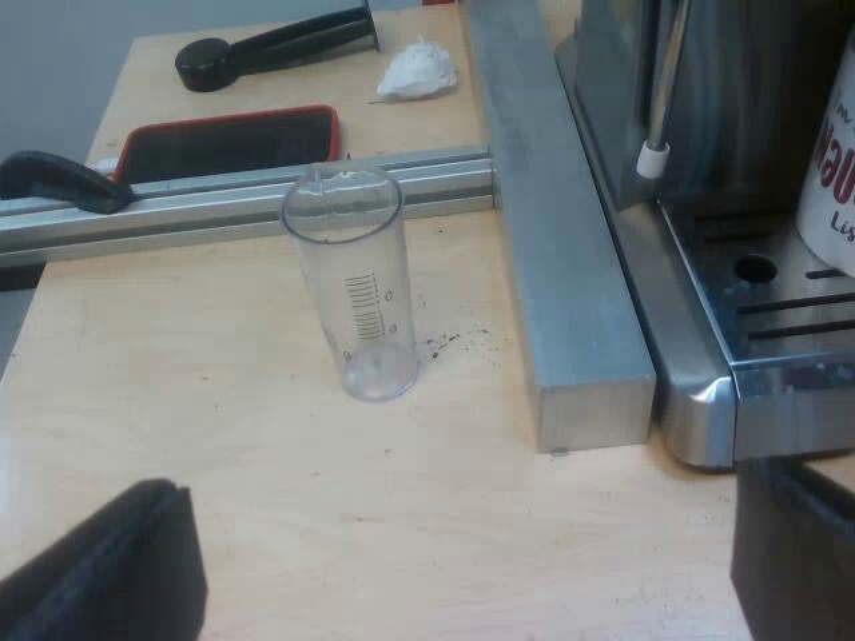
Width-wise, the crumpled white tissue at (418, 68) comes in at 5.3 cm.
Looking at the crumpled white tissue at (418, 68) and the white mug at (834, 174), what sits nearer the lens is the white mug.
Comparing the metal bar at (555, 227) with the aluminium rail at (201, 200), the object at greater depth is the aluminium rail.
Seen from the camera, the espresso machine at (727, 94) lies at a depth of 37.1 cm.
